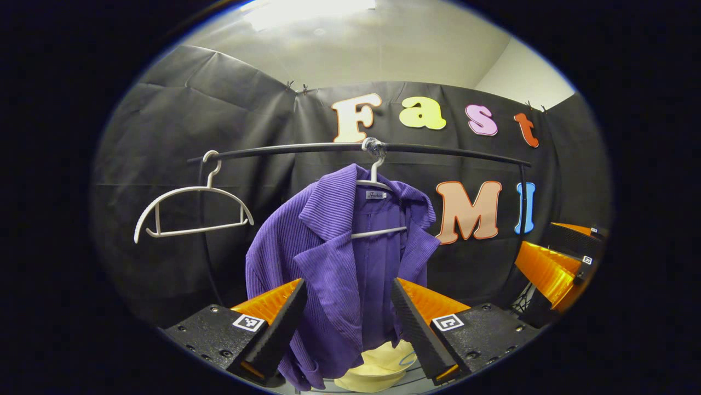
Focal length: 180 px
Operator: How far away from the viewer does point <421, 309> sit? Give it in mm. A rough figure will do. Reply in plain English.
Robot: Close to 83 mm.
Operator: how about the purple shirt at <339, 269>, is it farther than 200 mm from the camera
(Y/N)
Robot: N
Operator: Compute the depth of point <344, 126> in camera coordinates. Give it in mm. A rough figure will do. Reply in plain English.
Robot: I'd say 799 mm.
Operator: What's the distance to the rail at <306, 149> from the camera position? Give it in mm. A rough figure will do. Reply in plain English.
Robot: The depth is 297 mm.
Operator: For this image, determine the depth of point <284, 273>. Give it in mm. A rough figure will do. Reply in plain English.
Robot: 170 mm or so.
